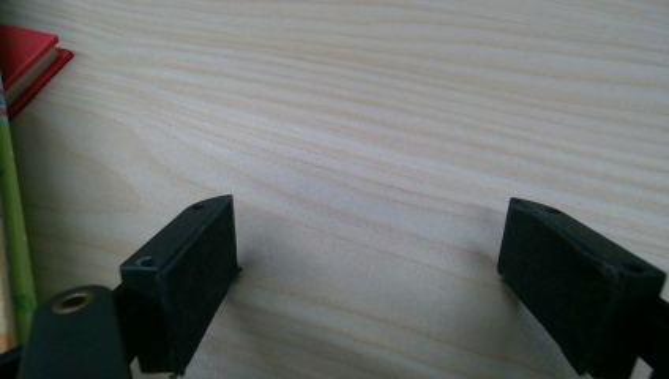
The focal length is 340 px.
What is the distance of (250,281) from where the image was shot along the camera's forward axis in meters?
0.10

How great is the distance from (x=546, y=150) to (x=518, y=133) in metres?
0.01

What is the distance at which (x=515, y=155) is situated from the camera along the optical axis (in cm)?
12.2

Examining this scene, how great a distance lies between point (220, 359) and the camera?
89 millimetres

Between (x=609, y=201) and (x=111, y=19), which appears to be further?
(x=111, y=19)

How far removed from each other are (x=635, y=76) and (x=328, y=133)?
0.13 meters

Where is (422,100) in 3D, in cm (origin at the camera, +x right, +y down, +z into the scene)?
(3.5, -3.5, 13.5)

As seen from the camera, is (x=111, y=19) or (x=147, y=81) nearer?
(x=147, y=81)

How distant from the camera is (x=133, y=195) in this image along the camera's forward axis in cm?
11.4

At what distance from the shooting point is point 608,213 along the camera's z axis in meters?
0.11

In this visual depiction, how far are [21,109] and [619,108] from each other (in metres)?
0.23

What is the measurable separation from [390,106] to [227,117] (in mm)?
62

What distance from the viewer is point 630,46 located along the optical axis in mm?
150

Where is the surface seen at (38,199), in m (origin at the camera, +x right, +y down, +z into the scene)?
(-0.098, 0.004, 0.113)

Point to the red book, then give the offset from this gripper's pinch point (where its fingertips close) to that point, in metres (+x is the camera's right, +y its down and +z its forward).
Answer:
[29, 60], offset (-0.126, -0.056, 0.019)

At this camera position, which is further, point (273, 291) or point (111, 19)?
point (111, 19)

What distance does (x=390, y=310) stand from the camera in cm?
9.6

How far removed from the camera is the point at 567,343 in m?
0.07
